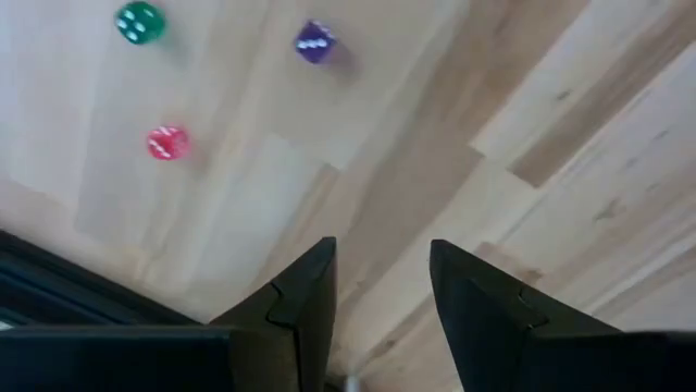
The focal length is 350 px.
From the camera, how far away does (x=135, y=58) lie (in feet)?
0.570

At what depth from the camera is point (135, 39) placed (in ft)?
0.514

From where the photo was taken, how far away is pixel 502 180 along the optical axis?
0.181m

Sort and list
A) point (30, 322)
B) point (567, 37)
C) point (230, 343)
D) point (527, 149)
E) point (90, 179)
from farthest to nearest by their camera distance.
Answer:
point (30, 322), point (90, 179), point (527, 149), point (567, 37), point (230, 343)

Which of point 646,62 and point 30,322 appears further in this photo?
point 30,322

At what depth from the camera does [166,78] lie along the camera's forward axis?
0.177 metres

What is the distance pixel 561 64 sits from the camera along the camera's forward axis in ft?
0.494

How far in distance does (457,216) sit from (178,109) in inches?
6.31

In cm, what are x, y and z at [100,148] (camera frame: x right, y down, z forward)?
(-14.6, -2.9, 20.4)

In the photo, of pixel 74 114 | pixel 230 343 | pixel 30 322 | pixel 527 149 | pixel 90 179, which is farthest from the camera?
pixel 30 322

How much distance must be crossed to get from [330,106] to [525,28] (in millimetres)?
91

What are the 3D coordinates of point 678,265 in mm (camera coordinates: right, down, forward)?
(180, 37, 192)

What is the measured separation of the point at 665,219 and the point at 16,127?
361 mm

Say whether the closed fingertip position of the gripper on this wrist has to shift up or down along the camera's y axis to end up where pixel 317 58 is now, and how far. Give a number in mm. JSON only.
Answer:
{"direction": "up", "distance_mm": 79}

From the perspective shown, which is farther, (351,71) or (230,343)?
(351,71)

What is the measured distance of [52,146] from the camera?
20.7 centimetres

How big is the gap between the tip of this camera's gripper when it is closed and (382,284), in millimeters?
124

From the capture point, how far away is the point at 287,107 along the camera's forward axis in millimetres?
177

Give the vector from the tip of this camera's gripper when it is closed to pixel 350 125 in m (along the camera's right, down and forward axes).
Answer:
(-0.010, -0.056, 0.068)

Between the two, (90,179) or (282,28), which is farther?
(90,179)

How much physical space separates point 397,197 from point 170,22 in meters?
0.141

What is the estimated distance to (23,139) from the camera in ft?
0.682

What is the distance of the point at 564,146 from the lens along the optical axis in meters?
0.168

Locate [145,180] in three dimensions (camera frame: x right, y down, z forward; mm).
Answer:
(-124, -11, 211)

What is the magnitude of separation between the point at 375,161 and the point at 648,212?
143mm

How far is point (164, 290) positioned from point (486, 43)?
261mm

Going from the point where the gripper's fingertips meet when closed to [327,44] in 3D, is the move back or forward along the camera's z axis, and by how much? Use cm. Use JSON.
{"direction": "forward", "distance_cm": 3.9}
